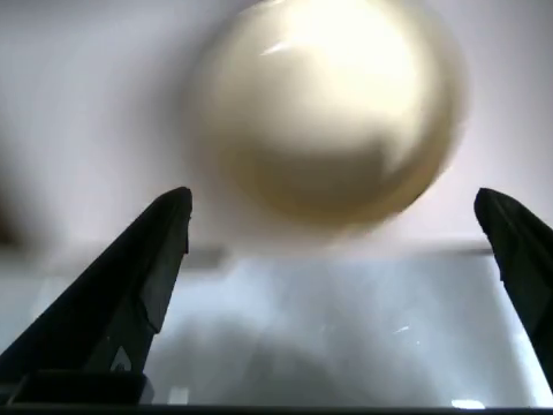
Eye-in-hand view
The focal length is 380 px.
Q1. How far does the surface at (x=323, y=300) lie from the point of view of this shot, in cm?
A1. 62.1 cm.

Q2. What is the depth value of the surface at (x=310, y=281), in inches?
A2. 24.9 in.

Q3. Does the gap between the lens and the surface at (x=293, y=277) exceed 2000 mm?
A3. Nope.

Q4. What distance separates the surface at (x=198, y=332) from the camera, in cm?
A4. 66.9 cm.

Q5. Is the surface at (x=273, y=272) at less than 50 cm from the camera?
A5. Nope.

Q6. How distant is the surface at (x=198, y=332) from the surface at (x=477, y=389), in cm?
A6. 45.9 cm.

